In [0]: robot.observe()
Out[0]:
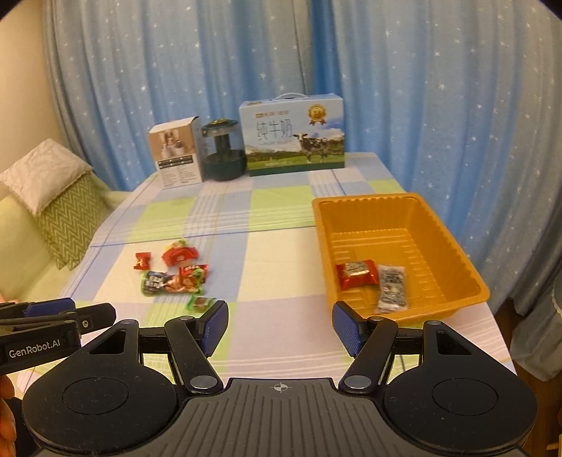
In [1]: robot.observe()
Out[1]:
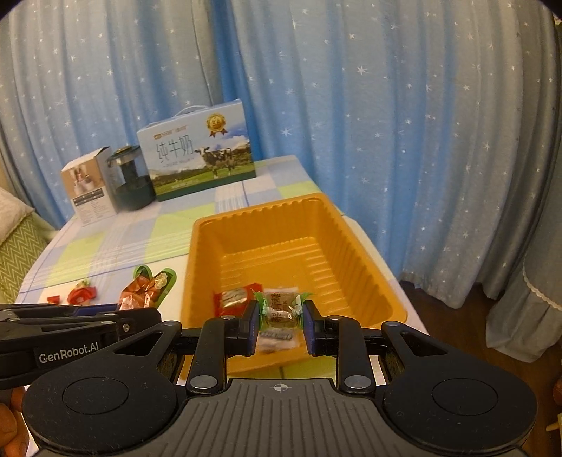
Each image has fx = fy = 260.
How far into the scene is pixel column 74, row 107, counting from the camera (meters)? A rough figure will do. The depth is 0.75 m.
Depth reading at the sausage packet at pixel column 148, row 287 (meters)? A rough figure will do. The depth is 0.18 m.
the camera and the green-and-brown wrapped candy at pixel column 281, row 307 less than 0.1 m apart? No.
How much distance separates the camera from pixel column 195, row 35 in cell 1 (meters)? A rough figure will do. 0.56 m or so.
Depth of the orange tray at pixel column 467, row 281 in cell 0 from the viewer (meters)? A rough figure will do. Around 0.29 m.
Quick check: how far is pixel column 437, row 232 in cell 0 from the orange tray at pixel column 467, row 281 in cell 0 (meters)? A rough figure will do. Close to 0.11 m.
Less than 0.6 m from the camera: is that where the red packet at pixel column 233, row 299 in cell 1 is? Yes.
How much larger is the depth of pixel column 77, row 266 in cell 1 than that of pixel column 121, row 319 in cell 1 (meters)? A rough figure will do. That's about 0.34 m.
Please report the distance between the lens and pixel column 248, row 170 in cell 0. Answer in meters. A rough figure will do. Around 0.77 m.
